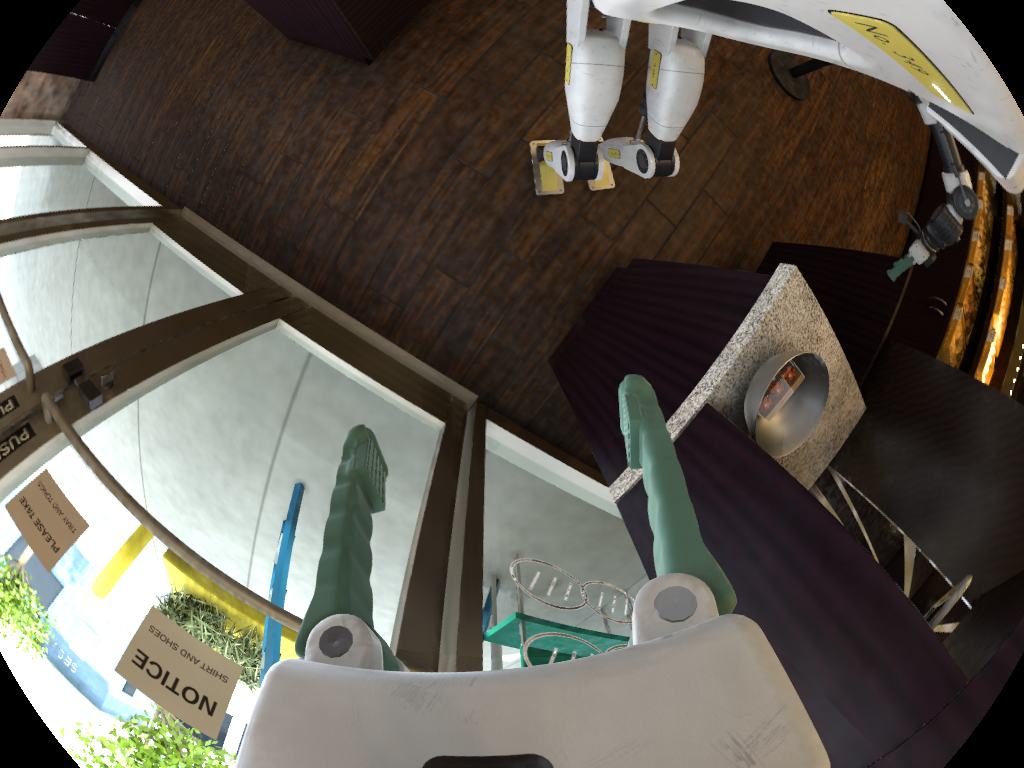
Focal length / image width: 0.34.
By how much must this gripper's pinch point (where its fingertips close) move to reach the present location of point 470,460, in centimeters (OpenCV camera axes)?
(-12.0, 21.3, 87.4)

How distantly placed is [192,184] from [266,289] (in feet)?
2.805

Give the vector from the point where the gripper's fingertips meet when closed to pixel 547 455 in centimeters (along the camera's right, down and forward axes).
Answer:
(15.8, 28.1, 127.9)

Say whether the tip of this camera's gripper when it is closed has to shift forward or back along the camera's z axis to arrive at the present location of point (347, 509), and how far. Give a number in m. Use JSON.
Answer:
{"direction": "back", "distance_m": 0.062}

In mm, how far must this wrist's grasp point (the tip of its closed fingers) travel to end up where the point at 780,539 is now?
376

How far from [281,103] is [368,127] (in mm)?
499

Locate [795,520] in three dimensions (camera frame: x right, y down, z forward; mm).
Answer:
(329, 158, 288)

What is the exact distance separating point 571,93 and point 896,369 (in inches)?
42.30

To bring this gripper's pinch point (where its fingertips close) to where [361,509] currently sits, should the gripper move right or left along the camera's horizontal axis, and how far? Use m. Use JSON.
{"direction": "left", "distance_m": 0.052}

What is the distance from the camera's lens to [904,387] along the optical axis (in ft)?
1.610

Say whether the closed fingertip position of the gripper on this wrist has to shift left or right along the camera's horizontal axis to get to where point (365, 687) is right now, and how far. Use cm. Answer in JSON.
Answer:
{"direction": "left", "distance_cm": 1.8}

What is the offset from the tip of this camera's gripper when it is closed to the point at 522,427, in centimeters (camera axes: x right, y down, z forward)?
(5.4, 17.0, 135.9)

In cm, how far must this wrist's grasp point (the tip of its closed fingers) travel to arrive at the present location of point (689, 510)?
10.8

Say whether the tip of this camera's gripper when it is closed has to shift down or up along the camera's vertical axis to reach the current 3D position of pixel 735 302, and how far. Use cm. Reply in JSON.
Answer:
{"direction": "up", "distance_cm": 18.4}

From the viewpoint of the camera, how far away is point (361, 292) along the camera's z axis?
4.197 ft

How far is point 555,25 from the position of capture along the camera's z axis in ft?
2.910

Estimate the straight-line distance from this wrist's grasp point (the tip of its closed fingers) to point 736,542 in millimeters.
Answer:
382

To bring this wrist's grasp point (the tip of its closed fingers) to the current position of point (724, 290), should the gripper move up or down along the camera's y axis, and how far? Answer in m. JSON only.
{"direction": "up", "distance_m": 0.221}

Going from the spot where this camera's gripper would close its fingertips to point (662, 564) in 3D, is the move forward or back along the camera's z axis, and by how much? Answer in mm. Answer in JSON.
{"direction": "back", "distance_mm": 100}

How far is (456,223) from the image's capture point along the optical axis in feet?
3.969
